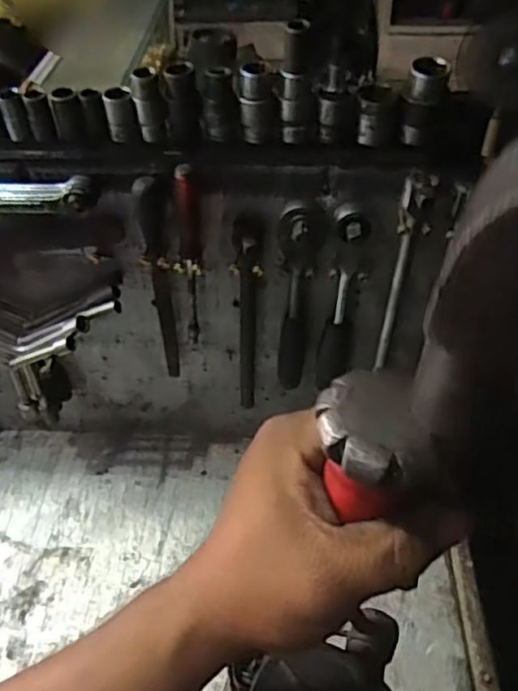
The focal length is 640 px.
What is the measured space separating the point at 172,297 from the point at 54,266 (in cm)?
12.4

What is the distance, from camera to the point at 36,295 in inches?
27.23

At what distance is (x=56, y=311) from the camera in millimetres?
678

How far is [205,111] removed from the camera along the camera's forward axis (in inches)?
21.10

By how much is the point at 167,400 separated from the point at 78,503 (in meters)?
0.166

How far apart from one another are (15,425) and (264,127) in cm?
54.7

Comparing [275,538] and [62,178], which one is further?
[62,178]

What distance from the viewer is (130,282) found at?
2.163 ft

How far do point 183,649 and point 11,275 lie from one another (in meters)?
0.522

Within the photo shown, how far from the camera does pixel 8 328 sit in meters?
0.684

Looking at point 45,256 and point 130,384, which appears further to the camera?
point 130,384

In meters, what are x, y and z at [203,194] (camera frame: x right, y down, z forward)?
(-0.051, -0.139, 0.590)

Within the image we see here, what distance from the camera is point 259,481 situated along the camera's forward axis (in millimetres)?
272

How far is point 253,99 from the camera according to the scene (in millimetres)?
521

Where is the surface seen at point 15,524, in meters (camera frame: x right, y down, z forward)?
(-0.293, 0.215, 0.764)

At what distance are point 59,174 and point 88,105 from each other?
0.071 meters

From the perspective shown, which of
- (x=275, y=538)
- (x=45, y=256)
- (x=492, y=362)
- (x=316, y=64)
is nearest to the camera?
(x=492, y=362)

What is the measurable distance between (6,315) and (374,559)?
1.842ft

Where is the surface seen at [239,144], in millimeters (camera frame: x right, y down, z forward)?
(-17, -173, 551)

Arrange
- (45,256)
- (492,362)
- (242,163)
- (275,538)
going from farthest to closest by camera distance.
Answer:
(45,256)
(242,163)
(275,538)
(492,362)

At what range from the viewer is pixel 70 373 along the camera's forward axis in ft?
2.521

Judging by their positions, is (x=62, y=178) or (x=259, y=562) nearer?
(x=259, y=562)

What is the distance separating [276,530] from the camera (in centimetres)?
26.0
